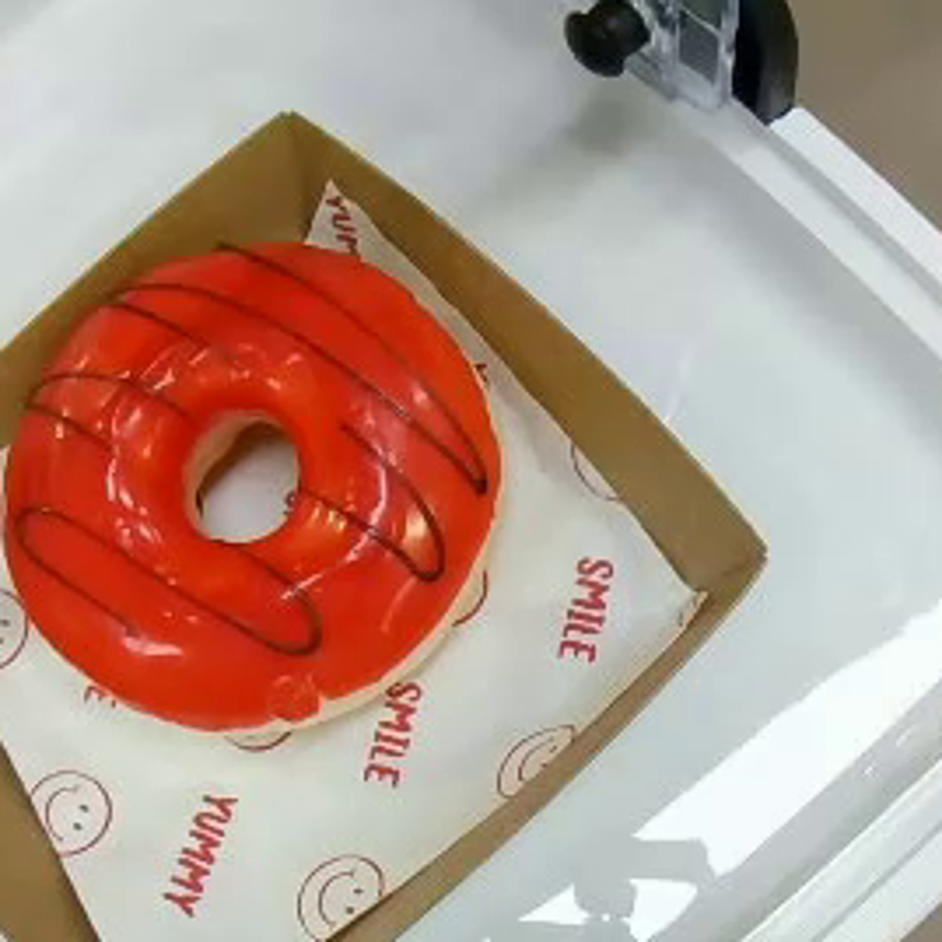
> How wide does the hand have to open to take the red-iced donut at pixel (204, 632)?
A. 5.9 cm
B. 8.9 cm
B
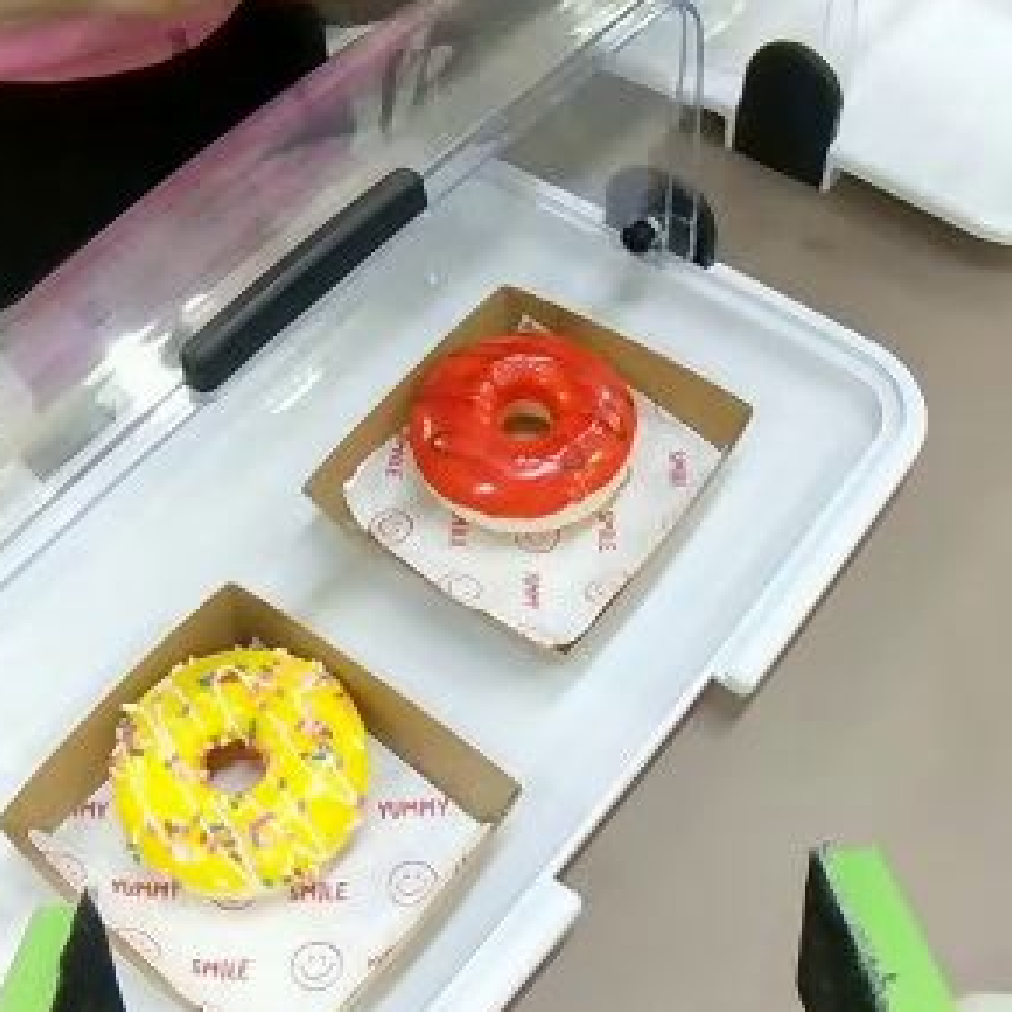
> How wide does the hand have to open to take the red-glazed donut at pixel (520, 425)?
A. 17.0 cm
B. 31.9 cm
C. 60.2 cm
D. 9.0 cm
D
